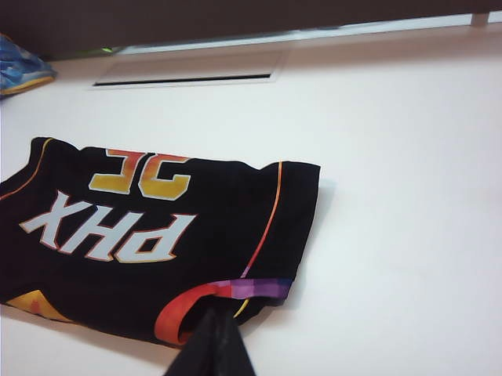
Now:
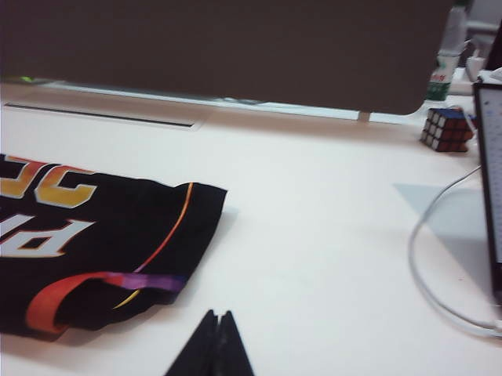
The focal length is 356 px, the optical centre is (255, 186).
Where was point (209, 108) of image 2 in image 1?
[286, 45]
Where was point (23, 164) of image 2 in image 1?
[122, 158]
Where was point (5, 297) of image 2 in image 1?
[135, 313]
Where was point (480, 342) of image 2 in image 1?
out of view
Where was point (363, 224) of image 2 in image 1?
[489, 185]
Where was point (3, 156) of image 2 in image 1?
[104, 150]
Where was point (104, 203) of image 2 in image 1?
[200, 193]
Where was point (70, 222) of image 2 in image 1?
[175, 216]
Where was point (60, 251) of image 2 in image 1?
[171, 254]
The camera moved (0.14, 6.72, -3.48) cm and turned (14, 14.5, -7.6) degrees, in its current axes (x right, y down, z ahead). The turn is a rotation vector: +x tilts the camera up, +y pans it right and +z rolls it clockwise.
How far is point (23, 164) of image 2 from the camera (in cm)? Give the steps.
Same point in image 1: (122, 158)
Lens distortion: small
Corrected for the turn = (122, 158) rotated by (-14, -14.5, 7.6) degrees = (5, 221)
Shift in y = 221 - 164 = 57 px
Pixels from centre = 221 - 186 = 35 px
Depth = (focal length * move down - pixels from centre * move ahead) / shift = (356 * 6.72 - 35 * (-3.48)) / 57 = (2392.32 - (-121.8)) / 57 = 2514.12 / 57 = 44.1 cm
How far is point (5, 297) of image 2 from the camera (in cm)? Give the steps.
Same point in image 1: (135, 313)
Lens distortion: small
Corrected for the turn = (135, 313) rotated by (-14, -14.5, 7.6) degrees = (-33, 422)
Shift in y = 422 - 297 = 125 px
Pixels from centre = 422 - 186 = 236 px
Depth = (focal length * move down - pixels from centre * move ahead) / shift = (356 * 6.72 - 236 * (-3.48)) / 125 = (2392.32 - (-821.28)) / 125 = 3213.6 / 125 = 25.7 cm
